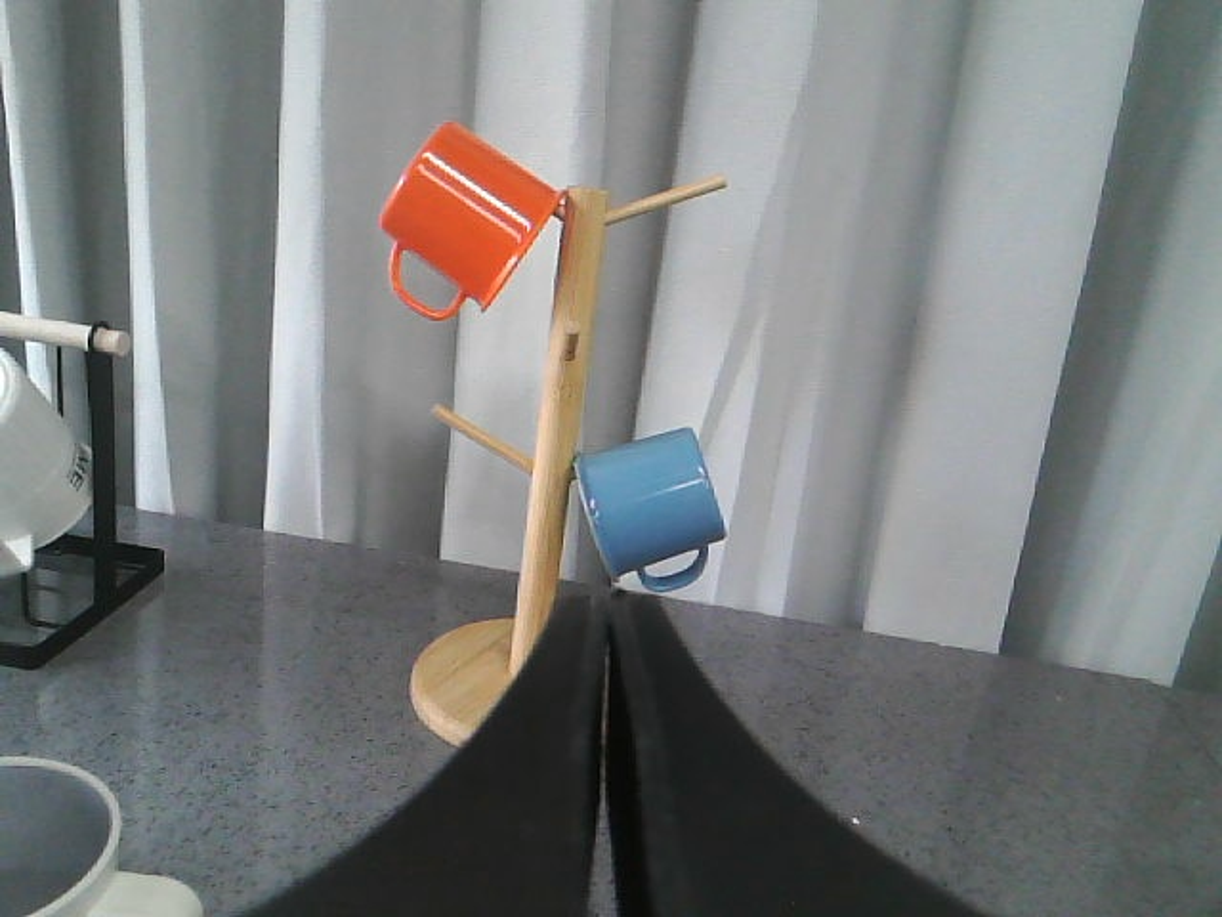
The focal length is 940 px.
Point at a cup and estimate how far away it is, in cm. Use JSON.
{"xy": [652, 507], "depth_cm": 49.1}
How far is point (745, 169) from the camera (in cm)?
59.3
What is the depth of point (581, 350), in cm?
49.0
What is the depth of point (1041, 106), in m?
0.56
